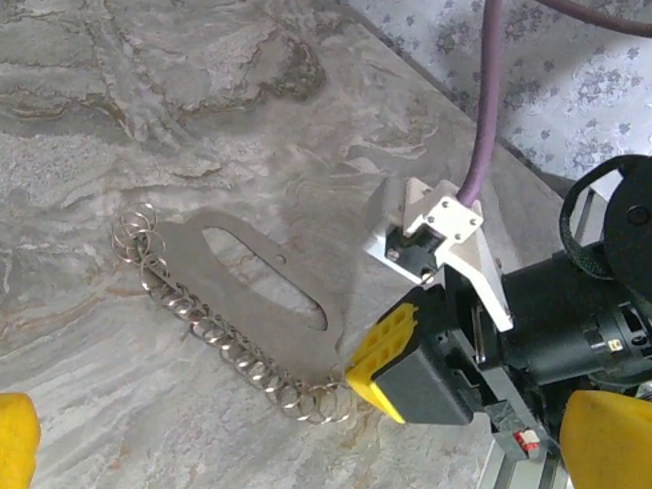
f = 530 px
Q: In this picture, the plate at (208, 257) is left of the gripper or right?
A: left
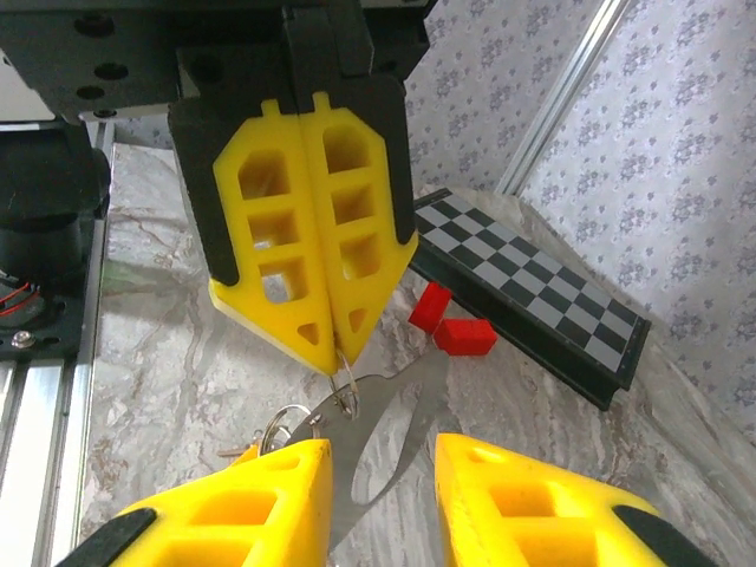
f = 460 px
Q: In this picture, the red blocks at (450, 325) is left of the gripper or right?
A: right
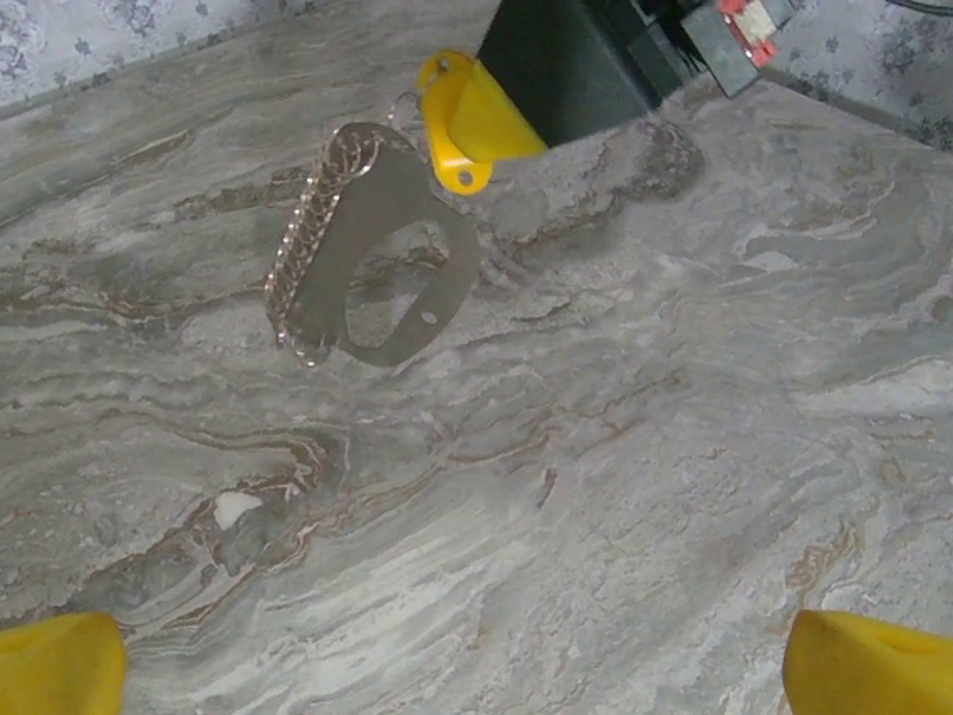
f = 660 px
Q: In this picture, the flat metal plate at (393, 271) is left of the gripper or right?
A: left
